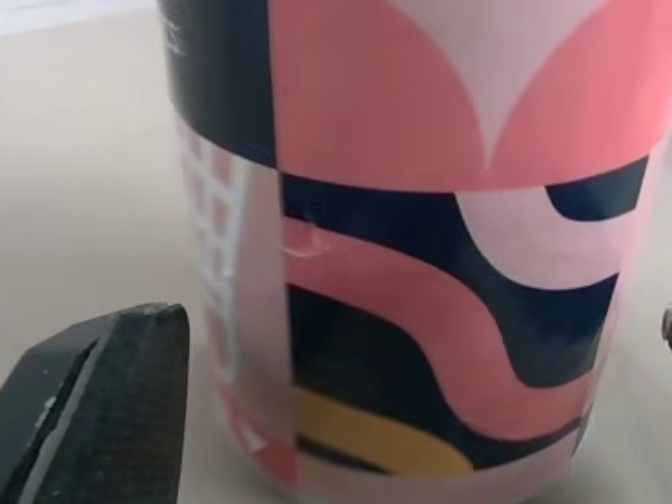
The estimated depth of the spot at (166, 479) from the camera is 8 cm.
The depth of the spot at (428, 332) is 8 cm.
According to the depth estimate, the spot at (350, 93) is 7 cm from the camera.
